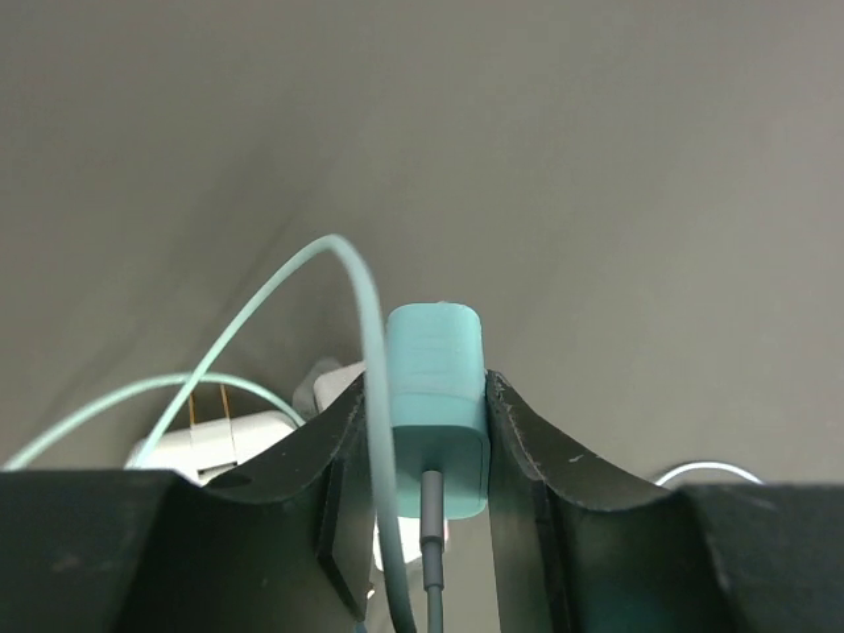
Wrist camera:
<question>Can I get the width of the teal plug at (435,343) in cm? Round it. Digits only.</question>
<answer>2</answer>
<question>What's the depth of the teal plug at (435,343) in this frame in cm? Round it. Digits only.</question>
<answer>13</answer>
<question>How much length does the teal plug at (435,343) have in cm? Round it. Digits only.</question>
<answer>6</answer>
